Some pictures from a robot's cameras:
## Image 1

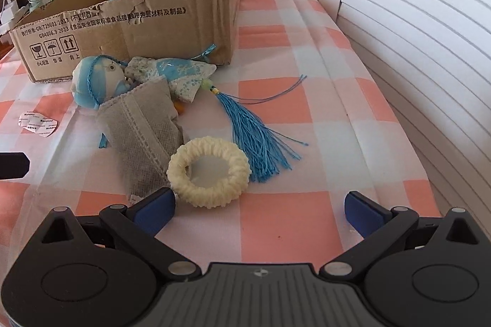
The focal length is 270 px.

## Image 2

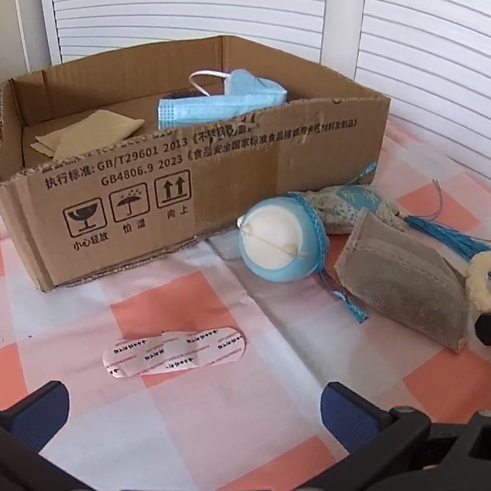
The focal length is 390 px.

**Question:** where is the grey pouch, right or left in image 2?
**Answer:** right

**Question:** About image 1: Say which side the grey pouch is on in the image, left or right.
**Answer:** left

